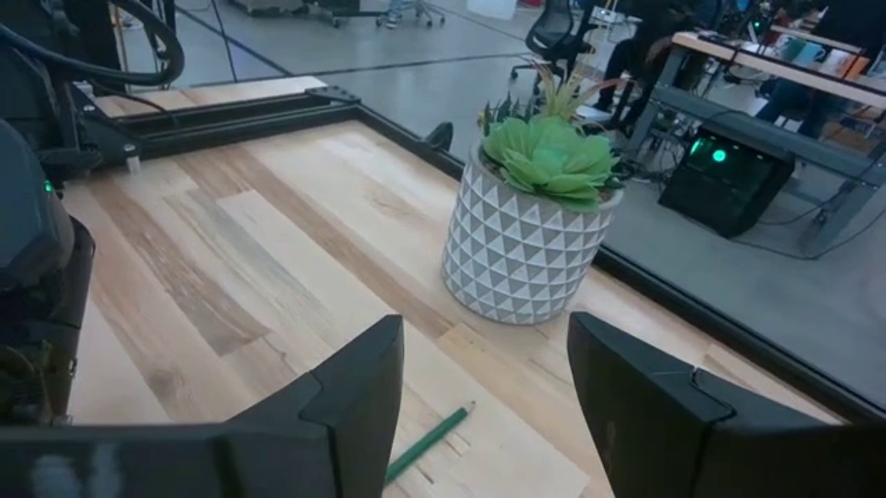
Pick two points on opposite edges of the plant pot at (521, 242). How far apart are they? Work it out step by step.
Real size ≈ 12.1 cm
Opposite edges: (451, 223), (588, 265)
Size in pixels = √((588 − 451)² + (265 − 223)²) = 143 px
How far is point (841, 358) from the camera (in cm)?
185.4
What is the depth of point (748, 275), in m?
2.238
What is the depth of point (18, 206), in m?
0.145
